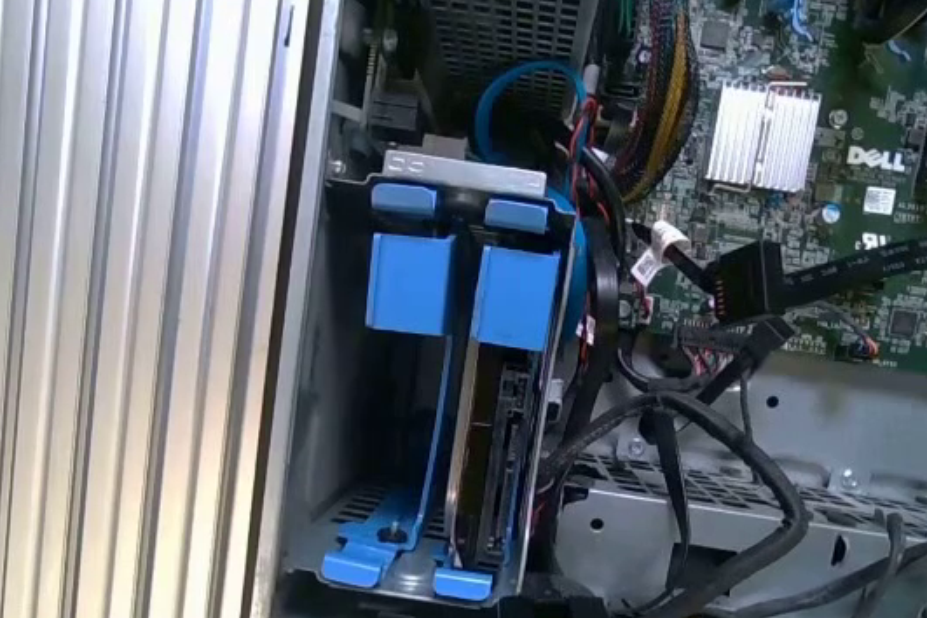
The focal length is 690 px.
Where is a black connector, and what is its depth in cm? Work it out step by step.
Location: (749, 271)
Edges: (744, 246), (751, 317)
Span in the image = sqrt((751 - 744)**2 + (317 - 246)**2) = 71 px
True span ~ 1.3 cm
Depth = focal length * true span / span in the image = 690 * 1.3 / 71 = 12.6 cm
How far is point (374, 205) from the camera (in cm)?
18.1
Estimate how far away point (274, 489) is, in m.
0.184
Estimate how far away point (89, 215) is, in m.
0.342
